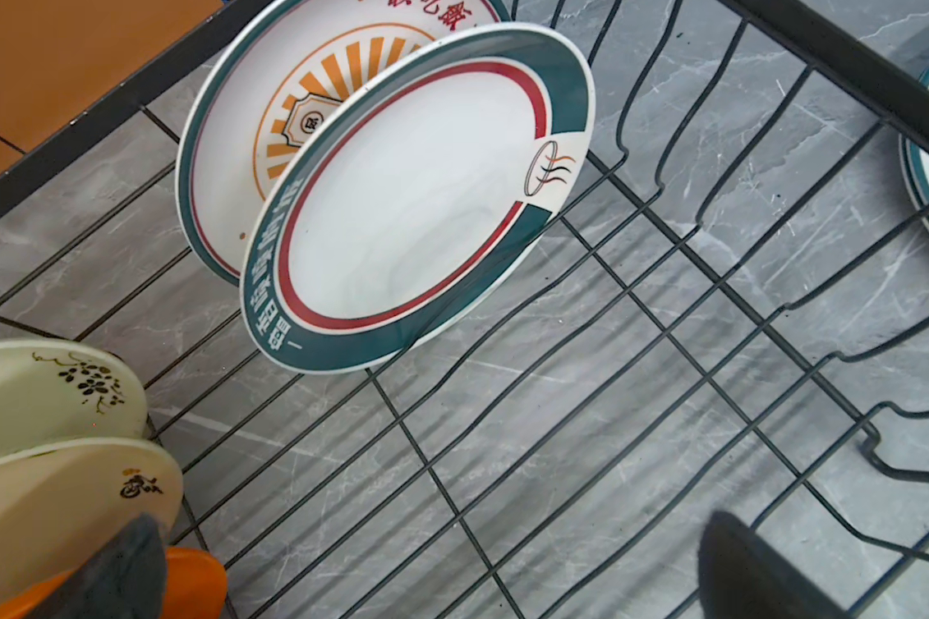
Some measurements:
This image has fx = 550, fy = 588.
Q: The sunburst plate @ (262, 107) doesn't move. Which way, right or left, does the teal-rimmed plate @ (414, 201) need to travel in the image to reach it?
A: Left.
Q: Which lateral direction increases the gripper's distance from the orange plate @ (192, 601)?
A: Right.
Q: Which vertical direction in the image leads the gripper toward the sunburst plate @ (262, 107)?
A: Up.
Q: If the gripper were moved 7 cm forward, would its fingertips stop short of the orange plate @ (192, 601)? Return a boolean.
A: True
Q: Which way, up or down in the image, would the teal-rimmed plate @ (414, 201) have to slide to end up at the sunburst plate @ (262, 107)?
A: Up.
